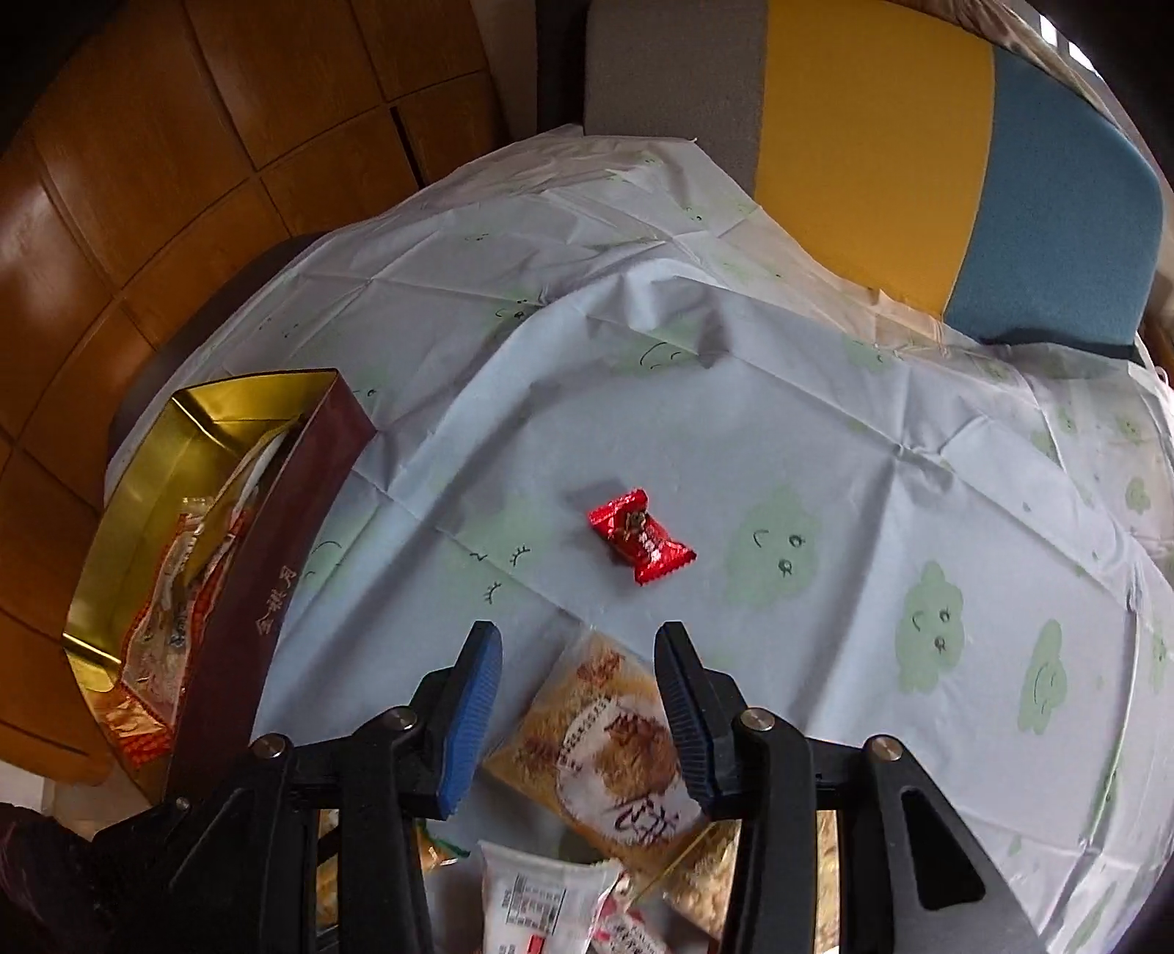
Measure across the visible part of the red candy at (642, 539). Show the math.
Physical size ≈ 4.2 cm
Endpoints: (612, 500), (669, 572)
Size in pixels = √((669 - 612)² + (572 - 500)²) = 92 px
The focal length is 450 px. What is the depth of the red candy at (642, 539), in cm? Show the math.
Depth = focal length · physical size / size in pixels = 450 · 4.2 / 92 = 20.5 cm
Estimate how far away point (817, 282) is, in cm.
52.8
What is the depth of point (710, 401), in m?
0.233
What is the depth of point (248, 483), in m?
0.240
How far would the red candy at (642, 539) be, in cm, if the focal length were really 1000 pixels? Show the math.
Depth = focal length · physical size / size in pixels = 1000 · 4.2 / 92 = 45.7 cm
